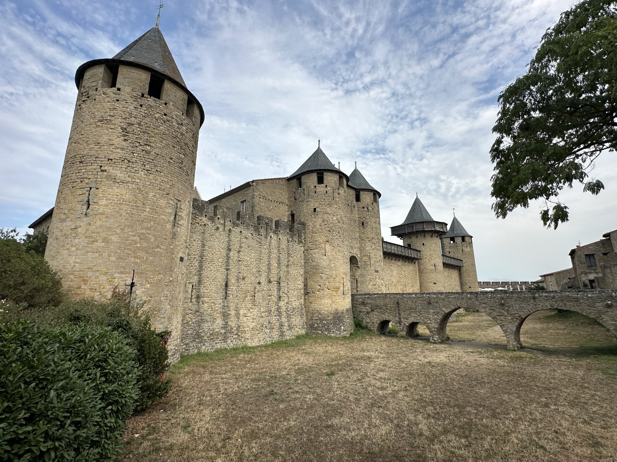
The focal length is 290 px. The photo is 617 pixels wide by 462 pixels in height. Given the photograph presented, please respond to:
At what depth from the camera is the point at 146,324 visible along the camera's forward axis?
21.7ft

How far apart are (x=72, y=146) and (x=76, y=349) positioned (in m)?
7.47

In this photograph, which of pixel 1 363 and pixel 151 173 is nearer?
pixel 1 363

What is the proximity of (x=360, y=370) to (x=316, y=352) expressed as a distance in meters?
3.20

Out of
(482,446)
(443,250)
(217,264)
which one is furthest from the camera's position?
(443,250)

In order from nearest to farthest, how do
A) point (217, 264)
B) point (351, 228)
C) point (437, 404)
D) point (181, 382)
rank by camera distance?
point (437, 404) → point (181, 382) → point (217, 264) → point (351, 228)

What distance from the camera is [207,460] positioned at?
15.0 ft

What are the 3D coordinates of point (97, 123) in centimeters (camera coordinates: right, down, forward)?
(-628, -319, 877)

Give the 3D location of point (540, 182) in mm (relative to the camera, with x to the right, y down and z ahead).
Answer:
(4589, -971, 5836)

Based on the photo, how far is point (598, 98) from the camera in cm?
545

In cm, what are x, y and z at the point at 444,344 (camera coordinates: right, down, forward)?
(716, 599, 1553)

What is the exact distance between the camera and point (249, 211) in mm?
18156

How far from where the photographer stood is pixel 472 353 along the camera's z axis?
13.2m

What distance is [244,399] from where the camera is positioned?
7.25 meters

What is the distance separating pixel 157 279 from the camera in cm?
878

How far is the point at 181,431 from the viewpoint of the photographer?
549 centimetres

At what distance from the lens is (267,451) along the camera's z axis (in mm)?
4883

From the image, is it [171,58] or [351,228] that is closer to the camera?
[171,58]

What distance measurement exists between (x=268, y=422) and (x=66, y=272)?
256 inches

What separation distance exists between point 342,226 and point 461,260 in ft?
80.5

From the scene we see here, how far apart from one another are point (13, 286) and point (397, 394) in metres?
9.21

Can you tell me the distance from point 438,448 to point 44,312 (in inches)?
294

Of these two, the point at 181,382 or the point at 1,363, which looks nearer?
the point at 1,363
